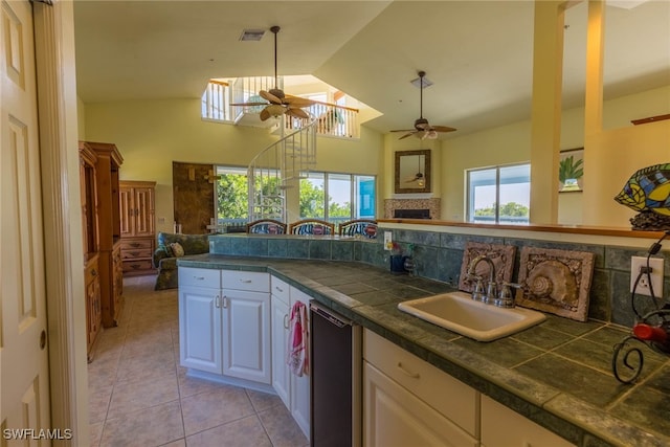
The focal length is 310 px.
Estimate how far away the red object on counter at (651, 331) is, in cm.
72.5
